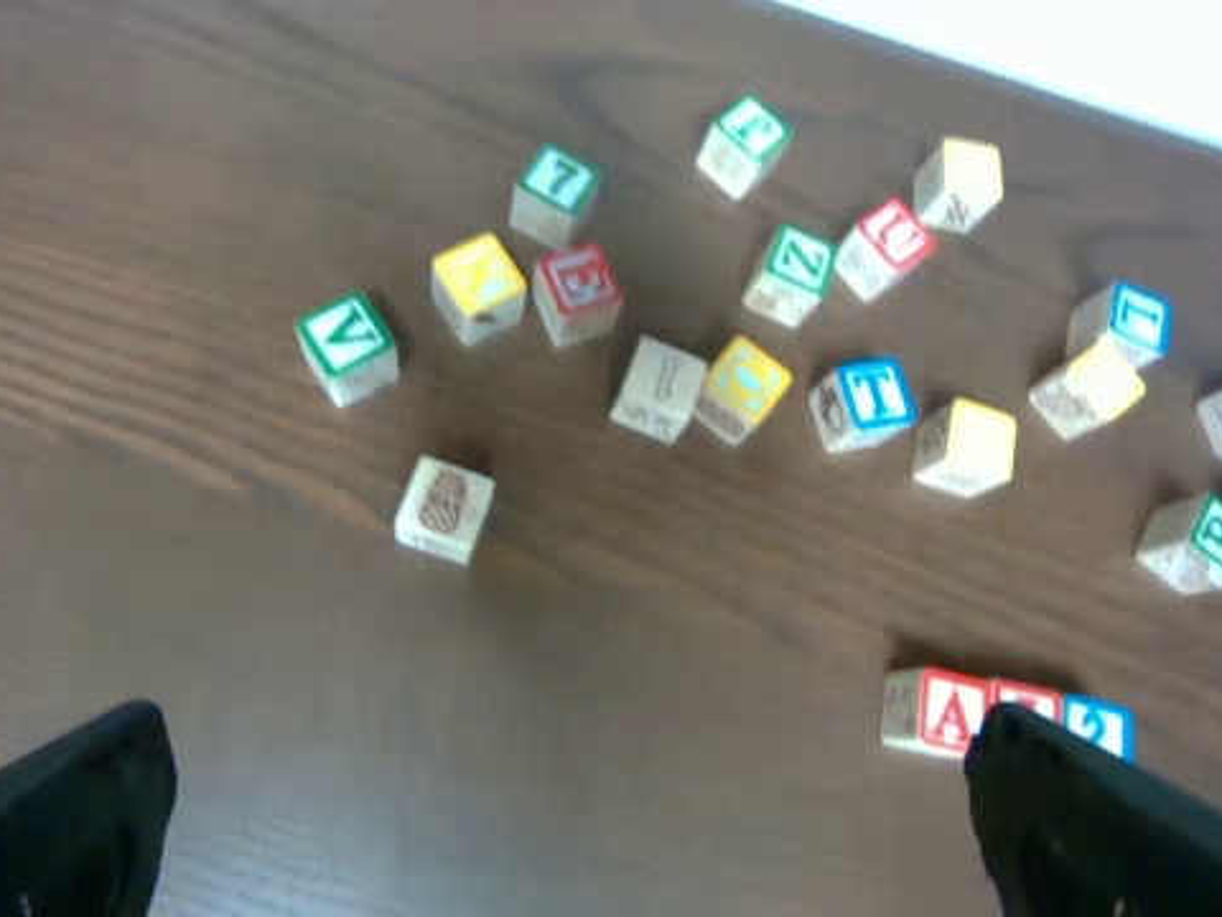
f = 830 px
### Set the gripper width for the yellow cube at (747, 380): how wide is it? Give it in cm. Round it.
3 centimeters

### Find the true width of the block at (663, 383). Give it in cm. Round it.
3 centimeters

